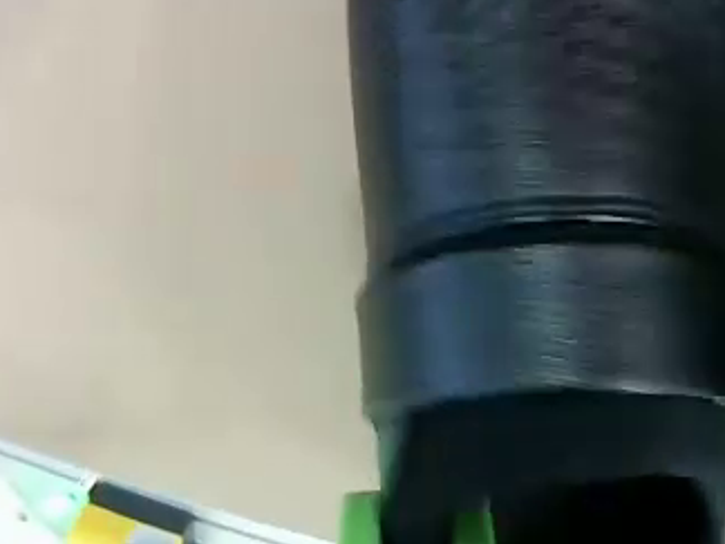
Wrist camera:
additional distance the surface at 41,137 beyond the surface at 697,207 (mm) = 128
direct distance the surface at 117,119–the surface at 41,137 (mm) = 30
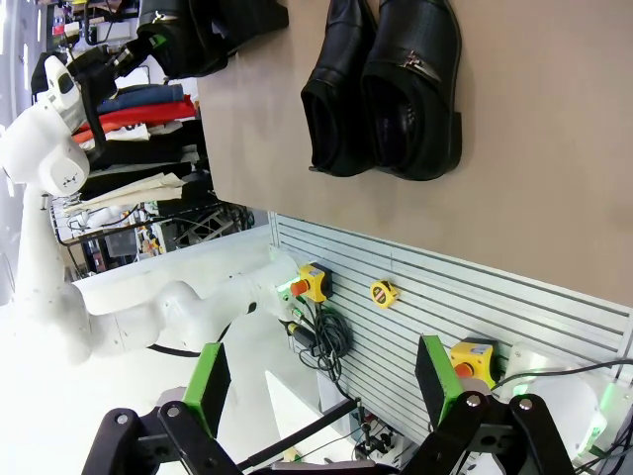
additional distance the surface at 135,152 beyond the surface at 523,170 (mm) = 1273
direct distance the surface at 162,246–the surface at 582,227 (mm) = 2928
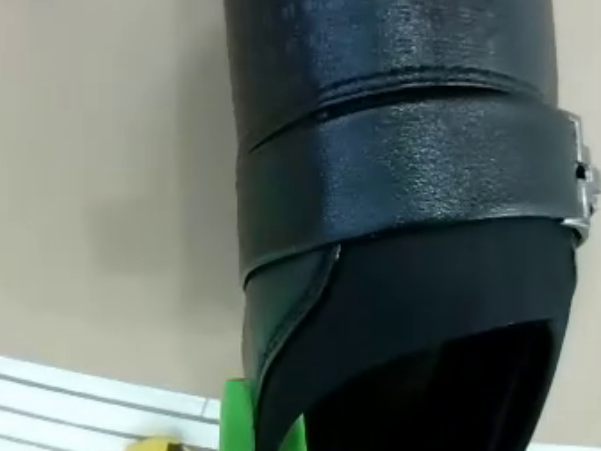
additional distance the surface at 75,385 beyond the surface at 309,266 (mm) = 326
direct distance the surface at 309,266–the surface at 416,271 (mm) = 18
